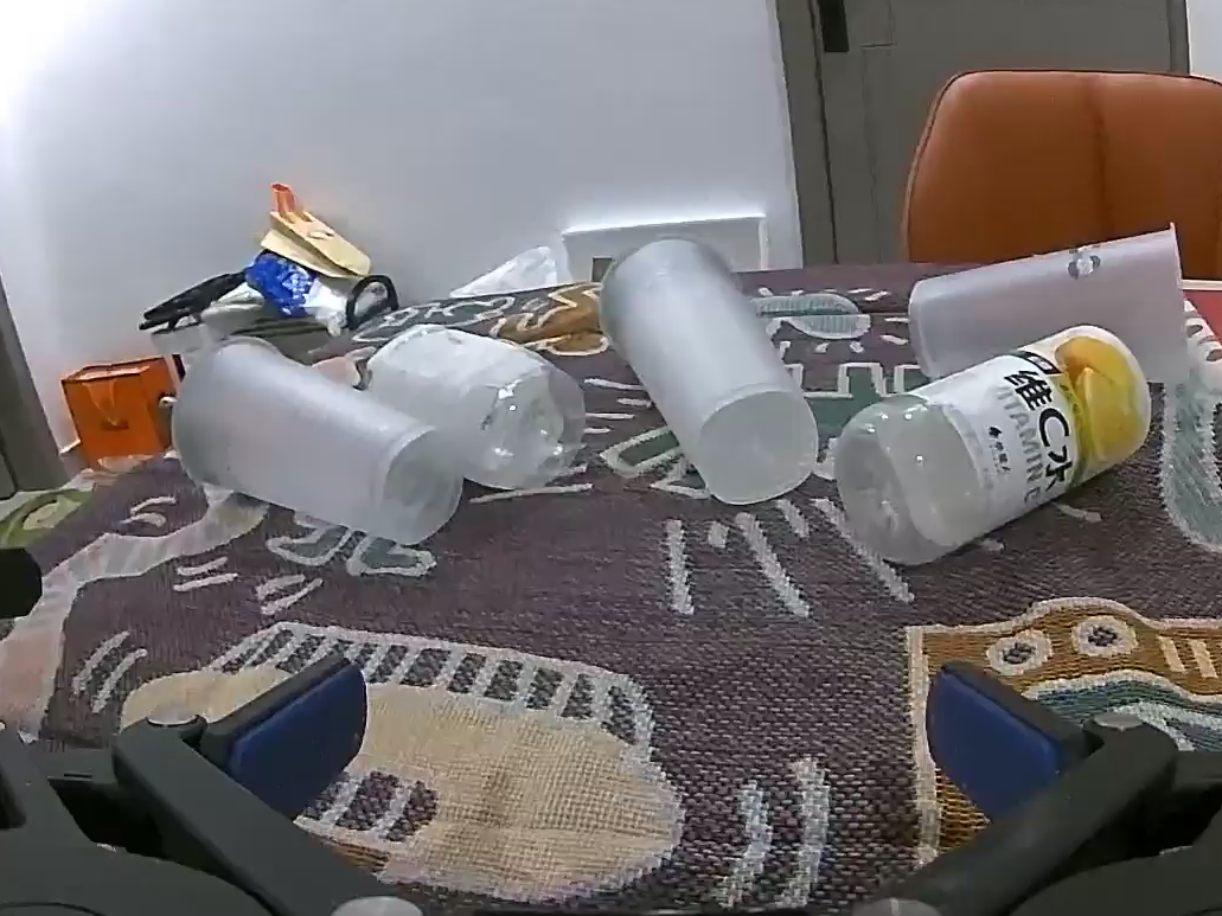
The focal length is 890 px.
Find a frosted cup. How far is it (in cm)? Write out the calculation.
Position in the image: (676, 315)
Edges: (658, 406), (767, 334)
Apparent span = √((767 - 658)² + (406 - 334)²) = 131 px
Physical span ≈ 5.8 cm
Depth = focal length × physical span / apparent span = 890 × 5.8 / 131 = 39.4 cm
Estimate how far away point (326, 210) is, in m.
2.03
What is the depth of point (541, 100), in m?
1.81
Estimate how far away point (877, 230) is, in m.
1.77
